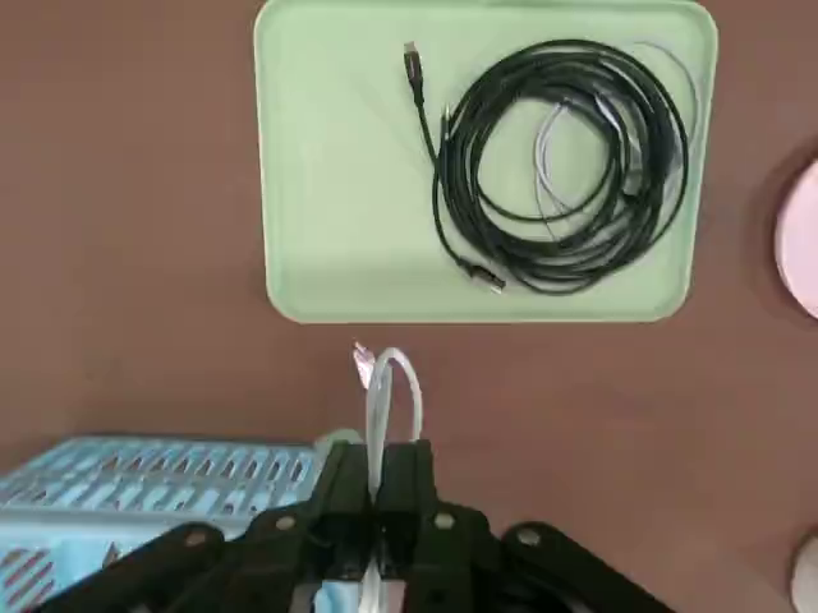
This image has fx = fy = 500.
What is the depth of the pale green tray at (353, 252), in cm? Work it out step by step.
Real size ≈ 38.2 cm
Edges: (261, 160), (703, 160)
Size in pixels = 703 − 261 = 442 px
Depth = focal length × real size / size in pixels = 500 × 38.2 / 442 = 43.2 cm
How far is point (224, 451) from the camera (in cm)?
43.9
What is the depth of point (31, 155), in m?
0.407
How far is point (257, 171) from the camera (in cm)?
41.8
